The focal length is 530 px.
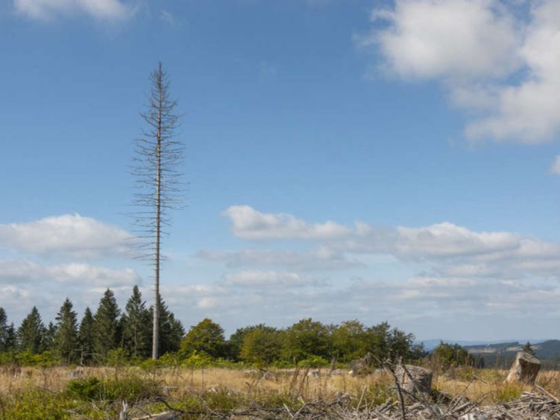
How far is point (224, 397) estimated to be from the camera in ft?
28.0

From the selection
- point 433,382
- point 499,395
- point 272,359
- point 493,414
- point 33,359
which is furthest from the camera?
point 272,359

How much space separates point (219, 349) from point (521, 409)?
104 ft

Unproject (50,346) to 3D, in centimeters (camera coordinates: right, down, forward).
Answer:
(-2224, 1323, 5038)

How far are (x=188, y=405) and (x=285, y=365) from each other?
10071mm

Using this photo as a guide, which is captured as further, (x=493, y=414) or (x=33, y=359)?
(x=33, y=359)

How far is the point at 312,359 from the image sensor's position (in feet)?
65.4

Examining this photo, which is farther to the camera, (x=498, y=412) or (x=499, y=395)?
(x=499, y=395)

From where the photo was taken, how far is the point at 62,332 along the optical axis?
48.0 m

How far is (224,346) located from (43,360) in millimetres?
20977

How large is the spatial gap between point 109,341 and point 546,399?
141 ft

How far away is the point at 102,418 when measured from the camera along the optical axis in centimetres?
704

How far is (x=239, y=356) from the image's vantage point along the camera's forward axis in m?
34.2

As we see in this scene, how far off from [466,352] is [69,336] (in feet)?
131

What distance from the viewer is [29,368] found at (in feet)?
47.9

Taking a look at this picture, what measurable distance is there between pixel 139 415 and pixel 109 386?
6.52 ft

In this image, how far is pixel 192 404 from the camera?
7935 millimetres

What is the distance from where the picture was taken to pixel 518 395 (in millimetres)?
9860

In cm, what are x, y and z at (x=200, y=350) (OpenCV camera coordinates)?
(-508, 891, 3360)

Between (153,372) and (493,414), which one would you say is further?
(153,372)

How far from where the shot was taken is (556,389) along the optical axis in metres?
10.7

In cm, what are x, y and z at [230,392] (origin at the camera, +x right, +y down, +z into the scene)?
(-88, 320, 929)

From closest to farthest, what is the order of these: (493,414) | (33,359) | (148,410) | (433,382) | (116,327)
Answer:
(493,414) < (148,410) < (433,382) < (33,359) < (116,327)
